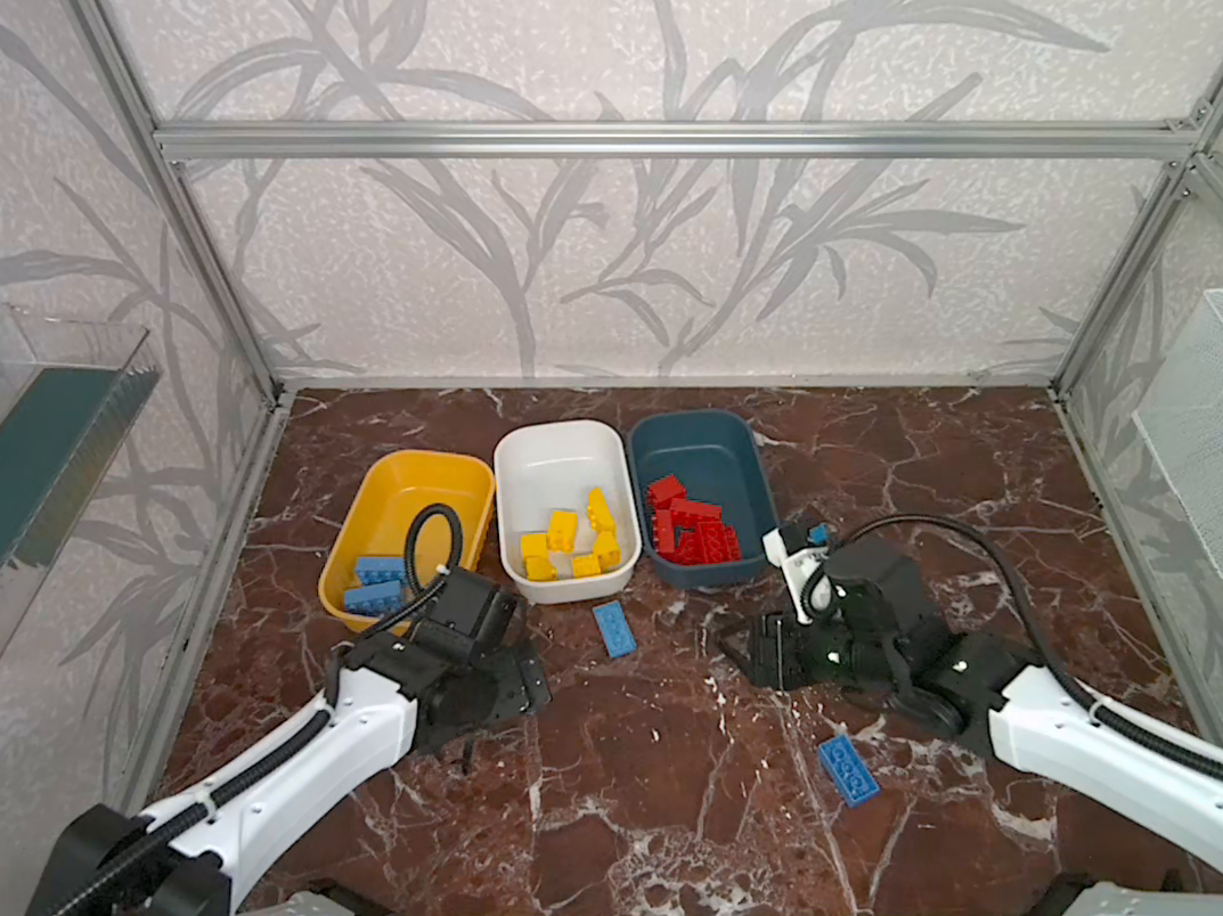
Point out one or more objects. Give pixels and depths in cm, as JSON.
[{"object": "blue lego", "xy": [839, 754], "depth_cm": 86.7}, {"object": "blue lego near bins", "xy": [617, 636], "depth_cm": 97.0}, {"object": "red lego cluster", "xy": [687, 532], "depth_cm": 103.8}, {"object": "white plastic bin", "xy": [543, 468], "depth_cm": 111.5}, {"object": "dark teal plastic bin", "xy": [720, 456], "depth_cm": 113.6}]
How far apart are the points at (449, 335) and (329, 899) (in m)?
0.760
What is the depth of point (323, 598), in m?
0.933
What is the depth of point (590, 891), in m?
0.805
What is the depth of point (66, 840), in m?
0.428
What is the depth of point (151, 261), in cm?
99.2
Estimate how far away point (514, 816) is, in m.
0.847
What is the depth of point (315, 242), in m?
1.083
